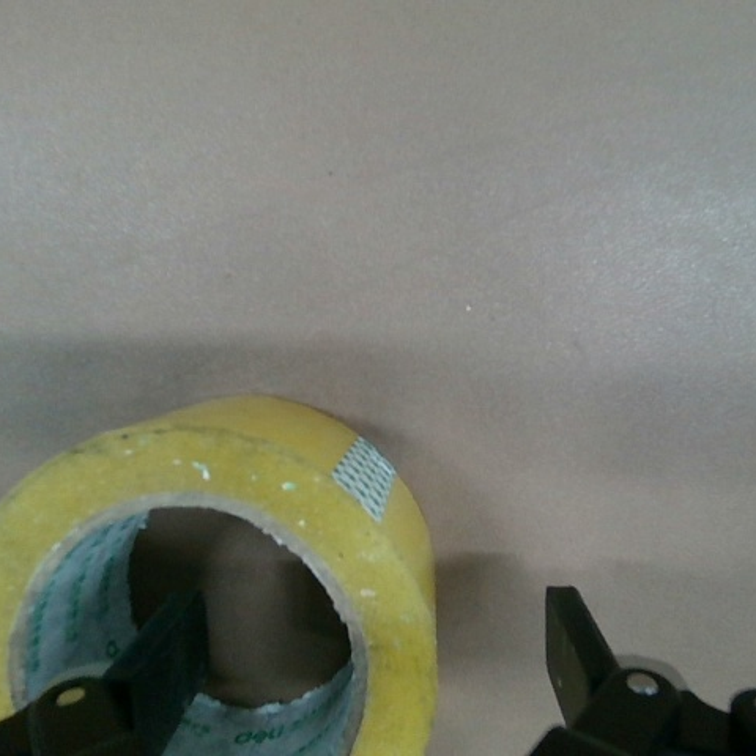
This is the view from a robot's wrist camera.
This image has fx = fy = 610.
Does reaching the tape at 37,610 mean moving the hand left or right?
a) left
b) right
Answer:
a) left
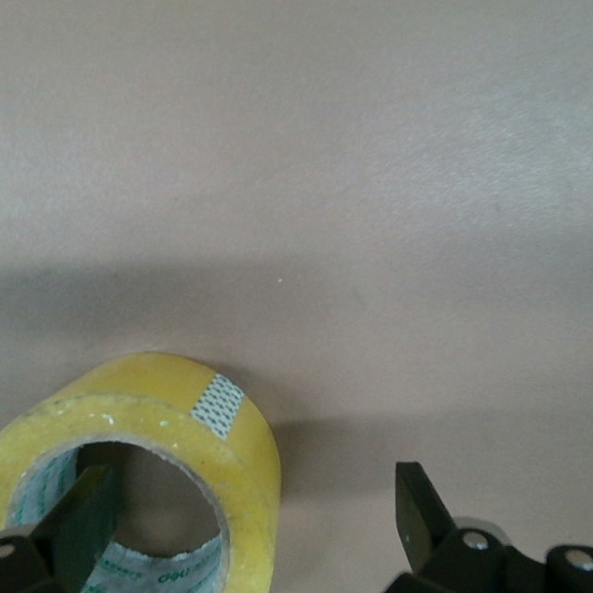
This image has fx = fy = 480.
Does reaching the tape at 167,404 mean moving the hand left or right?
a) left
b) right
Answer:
a) left
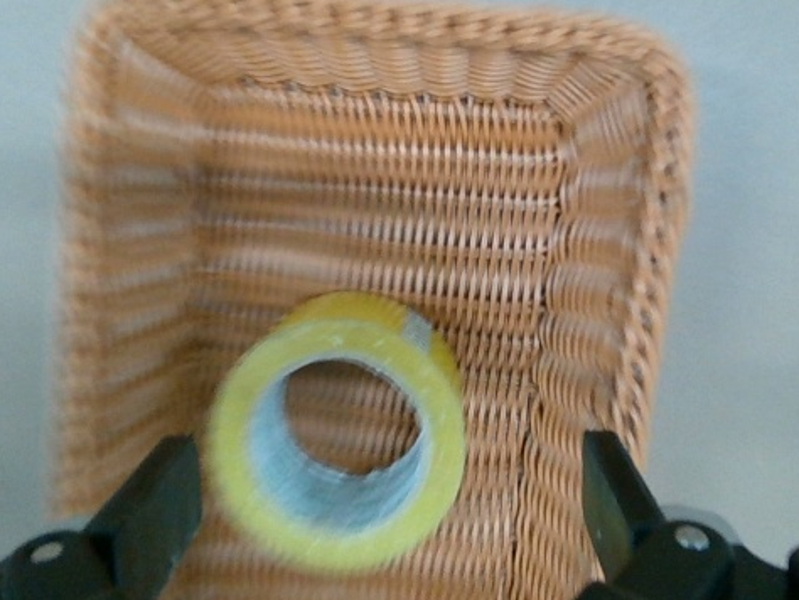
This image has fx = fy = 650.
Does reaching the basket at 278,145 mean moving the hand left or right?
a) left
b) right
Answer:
a) left
